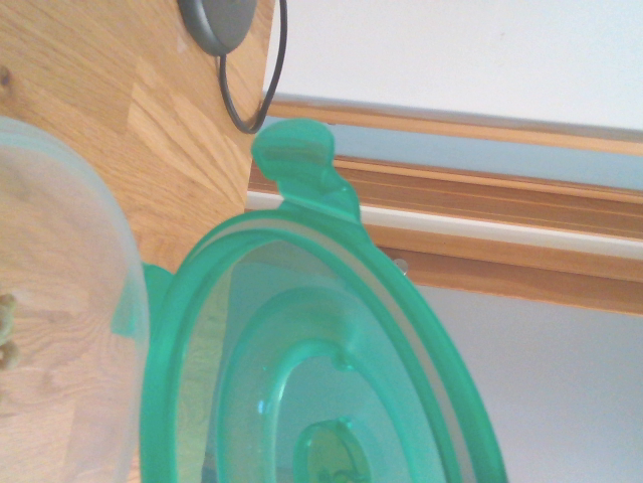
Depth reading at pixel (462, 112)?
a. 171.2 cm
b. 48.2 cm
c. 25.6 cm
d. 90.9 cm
d. 90.9 cm
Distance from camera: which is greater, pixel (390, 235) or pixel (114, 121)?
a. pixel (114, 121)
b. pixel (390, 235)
b. pixel (390, 235)
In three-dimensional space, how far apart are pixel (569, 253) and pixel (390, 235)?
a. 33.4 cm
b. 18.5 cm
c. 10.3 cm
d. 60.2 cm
d. 60.2 cm
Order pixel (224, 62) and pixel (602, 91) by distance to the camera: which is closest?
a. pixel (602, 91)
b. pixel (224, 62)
b. pixel (224, 62)
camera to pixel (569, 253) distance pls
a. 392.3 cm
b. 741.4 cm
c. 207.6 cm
c. 207.6 cm
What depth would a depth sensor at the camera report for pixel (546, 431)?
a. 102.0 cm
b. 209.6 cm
b. 209.6 cm
